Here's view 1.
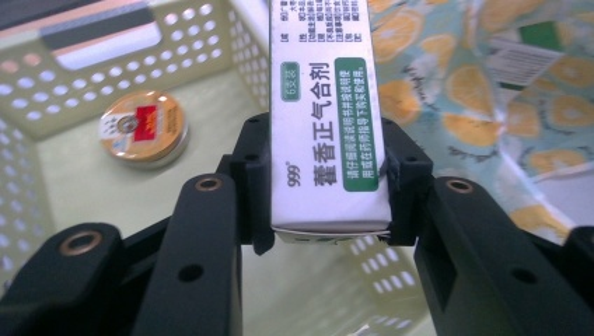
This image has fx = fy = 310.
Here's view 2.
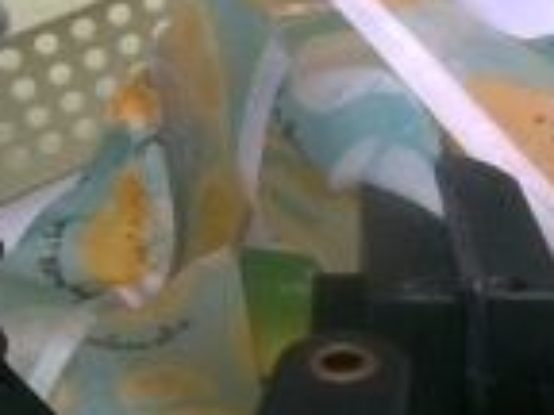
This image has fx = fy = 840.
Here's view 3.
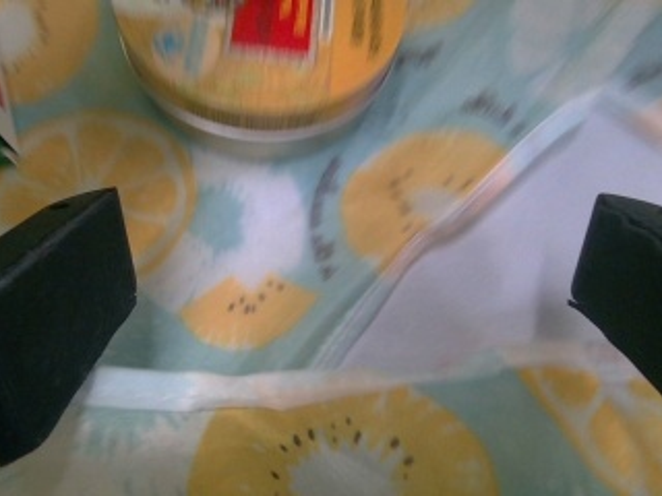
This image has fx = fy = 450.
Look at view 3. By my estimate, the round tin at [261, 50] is 99 mm from the camera.
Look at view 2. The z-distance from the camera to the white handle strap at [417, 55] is 142 mm.
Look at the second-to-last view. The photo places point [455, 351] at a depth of 79 mm.
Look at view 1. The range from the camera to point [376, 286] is 212 mm.
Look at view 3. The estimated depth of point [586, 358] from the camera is 116 mm.
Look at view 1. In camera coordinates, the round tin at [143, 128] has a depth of 253 mm.
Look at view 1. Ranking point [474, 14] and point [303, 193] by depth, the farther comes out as point [474, 14].
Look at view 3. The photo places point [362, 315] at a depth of 105 mm.
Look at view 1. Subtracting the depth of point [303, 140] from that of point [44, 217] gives 136 mm.
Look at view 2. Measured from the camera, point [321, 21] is 158 mm away.
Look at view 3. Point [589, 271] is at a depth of 87 mm.
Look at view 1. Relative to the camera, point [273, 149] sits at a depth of 94 mm.
